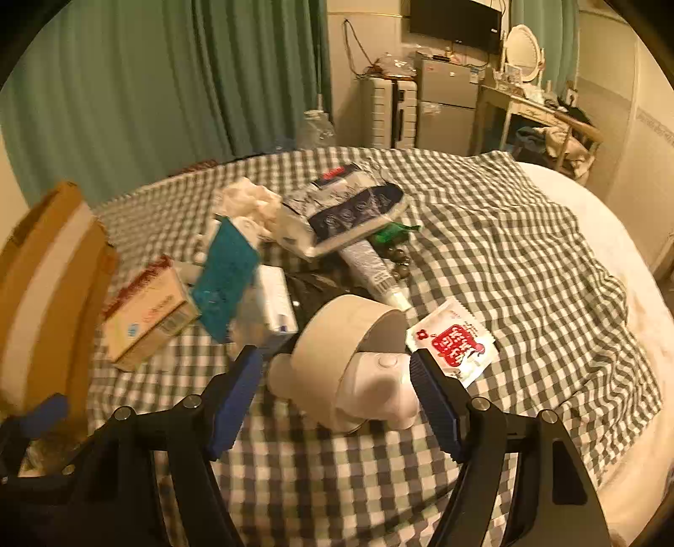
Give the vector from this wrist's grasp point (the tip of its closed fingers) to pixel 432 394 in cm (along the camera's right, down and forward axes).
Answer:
(3.3, 0.4, -4.8)

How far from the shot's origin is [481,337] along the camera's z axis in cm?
17.4

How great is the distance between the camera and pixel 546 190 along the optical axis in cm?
33.4

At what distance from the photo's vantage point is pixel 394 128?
1334 millimetres

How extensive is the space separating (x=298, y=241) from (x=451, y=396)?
0.173 meters

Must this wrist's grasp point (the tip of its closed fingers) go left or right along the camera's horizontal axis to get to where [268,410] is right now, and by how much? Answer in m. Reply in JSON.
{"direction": "left", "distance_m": 0.049}

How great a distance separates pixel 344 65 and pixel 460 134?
2.962 feet

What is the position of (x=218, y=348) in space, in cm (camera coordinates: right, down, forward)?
(-10.1, 5.8, 20.2)

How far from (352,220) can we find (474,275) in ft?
0.406

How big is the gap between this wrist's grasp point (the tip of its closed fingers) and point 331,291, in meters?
0.073

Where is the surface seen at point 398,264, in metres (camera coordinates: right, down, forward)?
(0.058, -0.015, 0.238)

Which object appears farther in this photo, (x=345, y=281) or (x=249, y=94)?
(x=249, y=94)

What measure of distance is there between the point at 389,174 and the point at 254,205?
0.198 m

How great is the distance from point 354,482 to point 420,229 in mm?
247

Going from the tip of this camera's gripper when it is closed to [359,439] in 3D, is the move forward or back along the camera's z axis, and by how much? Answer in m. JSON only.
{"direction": "forward", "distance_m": 0.021}

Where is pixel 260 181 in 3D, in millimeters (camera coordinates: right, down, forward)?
(-109, -145, 347)

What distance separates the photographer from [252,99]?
146.9cm

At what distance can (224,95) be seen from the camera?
4.548 feet

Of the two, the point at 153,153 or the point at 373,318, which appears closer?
the point at 373,318

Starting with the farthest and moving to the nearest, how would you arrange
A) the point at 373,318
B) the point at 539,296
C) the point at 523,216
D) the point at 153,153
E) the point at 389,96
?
the point at 389,96 → the point at 153,153 → the point at 523,216 → the point at 539,296 → the point at 373,318

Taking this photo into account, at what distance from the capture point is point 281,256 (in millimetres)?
255

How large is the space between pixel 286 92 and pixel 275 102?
0.109 meters

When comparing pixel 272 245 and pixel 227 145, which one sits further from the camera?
pixel 227 145

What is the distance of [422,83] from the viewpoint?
1108mm

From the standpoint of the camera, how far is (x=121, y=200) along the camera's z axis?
0.364m

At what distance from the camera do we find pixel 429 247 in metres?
0.246

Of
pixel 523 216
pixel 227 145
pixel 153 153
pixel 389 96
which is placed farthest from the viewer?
pixel 227 145
